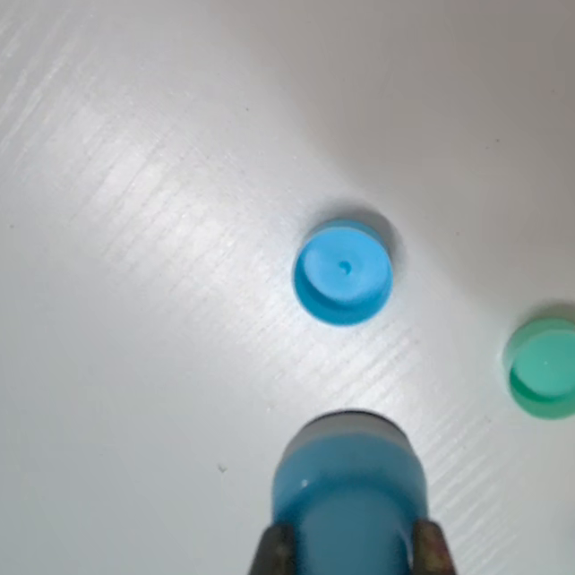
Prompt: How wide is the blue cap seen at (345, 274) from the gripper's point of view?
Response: 1.0 in

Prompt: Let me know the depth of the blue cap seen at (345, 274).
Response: 6.3 in

